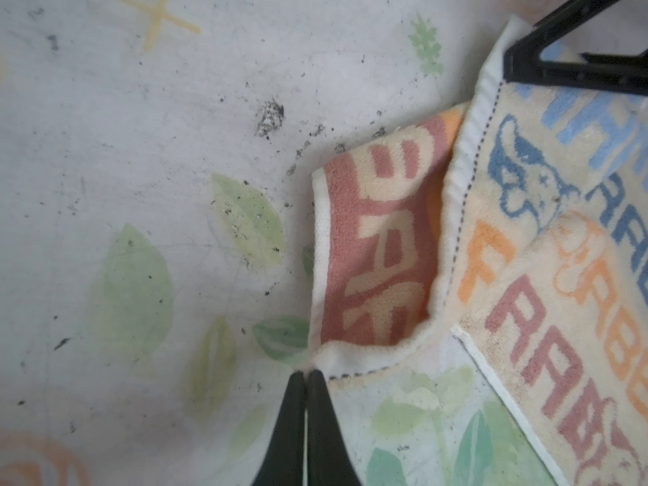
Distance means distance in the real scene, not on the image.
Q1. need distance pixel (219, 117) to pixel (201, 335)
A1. 3.4 in

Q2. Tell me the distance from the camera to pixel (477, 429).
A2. 6.3 in

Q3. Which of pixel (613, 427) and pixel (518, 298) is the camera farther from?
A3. pixel (613, 427)

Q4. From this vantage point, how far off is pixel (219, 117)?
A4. 4.5 in

